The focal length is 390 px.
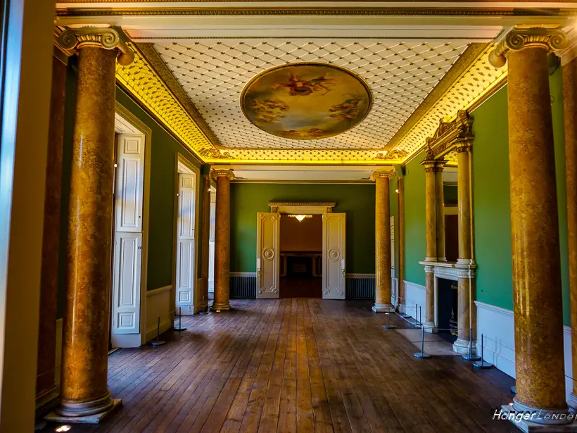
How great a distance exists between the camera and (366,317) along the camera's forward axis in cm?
960

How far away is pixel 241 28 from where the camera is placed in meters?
4.15

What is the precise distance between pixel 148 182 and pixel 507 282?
5.70m

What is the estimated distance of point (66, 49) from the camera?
401 centimetres

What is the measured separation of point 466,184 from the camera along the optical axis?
6.37 metres

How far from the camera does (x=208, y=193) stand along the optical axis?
1108 centimetres

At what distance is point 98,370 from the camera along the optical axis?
376 centimetres

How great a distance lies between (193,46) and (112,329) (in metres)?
4.51

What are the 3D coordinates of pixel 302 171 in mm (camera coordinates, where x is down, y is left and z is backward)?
(-1336, -431, -11518)

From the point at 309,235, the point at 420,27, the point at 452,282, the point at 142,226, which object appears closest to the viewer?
the point at 420,27

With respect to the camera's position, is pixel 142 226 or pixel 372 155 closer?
pixel 142 226

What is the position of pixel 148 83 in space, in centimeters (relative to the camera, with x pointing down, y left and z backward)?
(-208, 218, -611)

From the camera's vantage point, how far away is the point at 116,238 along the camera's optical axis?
20.7 feet

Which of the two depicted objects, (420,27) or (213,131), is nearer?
(420,27)

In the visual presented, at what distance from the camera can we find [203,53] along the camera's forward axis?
523 cm

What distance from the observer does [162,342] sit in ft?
22.1

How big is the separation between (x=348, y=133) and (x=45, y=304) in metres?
6.71

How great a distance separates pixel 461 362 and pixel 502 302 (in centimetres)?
113

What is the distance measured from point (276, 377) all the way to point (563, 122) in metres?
4.37

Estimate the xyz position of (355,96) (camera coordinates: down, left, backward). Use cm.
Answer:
(-204, -115, -660)

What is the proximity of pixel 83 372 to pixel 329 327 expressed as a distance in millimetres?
5509

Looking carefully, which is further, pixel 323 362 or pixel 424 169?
pixel 424 169

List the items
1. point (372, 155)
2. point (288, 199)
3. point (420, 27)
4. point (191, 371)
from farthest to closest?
point (288, 199) > point (372, 155) > point (191, 371) > point (420, 27)
